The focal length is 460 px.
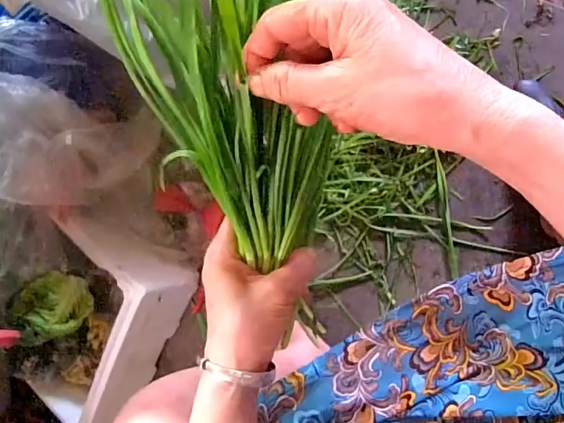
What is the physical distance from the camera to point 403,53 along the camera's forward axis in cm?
18.4

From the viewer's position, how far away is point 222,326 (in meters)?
0.301

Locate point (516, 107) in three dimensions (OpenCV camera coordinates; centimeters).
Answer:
(10.0, -4.8, 17.5)

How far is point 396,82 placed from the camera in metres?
0.186

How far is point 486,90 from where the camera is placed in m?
0.178

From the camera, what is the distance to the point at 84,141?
672 millimetres

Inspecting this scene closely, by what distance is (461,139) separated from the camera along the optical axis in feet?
0.611

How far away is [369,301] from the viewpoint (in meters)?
0.750

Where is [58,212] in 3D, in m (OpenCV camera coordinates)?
(-0.398, -0.009, 0.743)

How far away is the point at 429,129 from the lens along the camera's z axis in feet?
0.620

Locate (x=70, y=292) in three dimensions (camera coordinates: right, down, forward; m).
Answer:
(-0.383, 0.135, 0.746)

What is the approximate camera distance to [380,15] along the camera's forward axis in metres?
0.191
